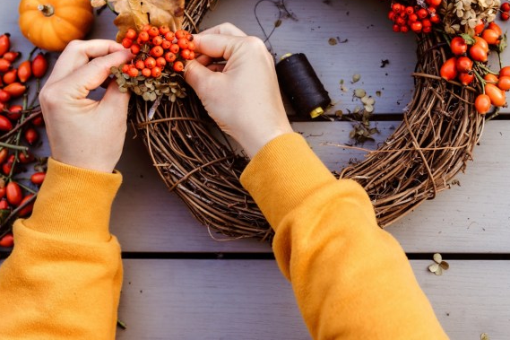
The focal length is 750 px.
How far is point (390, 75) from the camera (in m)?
0.713
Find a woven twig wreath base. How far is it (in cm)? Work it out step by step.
Pixel: (378, 174)
Endpoints: (147, 147), (480, 134)
Span in pixels = sqrt((480 - 147)^2 + (147 - 134)^2) = 333 px
Real span: about 28.8 cm
Depth = focal length * real span / span in pixels = 750 * 28.8 / 333 = 64.9 cm
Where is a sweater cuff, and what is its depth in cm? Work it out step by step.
Pixel: (74, 203)
Endpoints: (21, 221), (117, 190)
Span in pixels = sqrt((117 - 21)^2 + (221 - 190)^2) = 101 px
Real span: about 8.4 cm
Depth = focal length * real span / span in pixels = 750 * 8.4 / 101 = 62.4 cm
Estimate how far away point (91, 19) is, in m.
0.709
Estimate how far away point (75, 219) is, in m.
0.622
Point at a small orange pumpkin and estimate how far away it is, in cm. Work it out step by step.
Pixel: (55, 14)
Endpoints: (19, 23), (90, 6)
Span in pixels = sqrt((90 - 19)^2 + (23 - 6)^2) = 73 px
Real span: about 6.8 cm
Depth = focal length * real span / span in pixels = 750 * 6.8 / 73 = 69.9 cm
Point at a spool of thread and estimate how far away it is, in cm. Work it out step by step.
Pixel: (302, 85)
Endpoints: (283, 56), (320, 114)
Span in pixels = sqrt((320 - 283)^2 + (114 - 56)^2) = 69 px
Real span: about 6.2 cm
Depth = focal length * real span / span in pixels = 750 * 6.2 / 69 = 67.4 cm
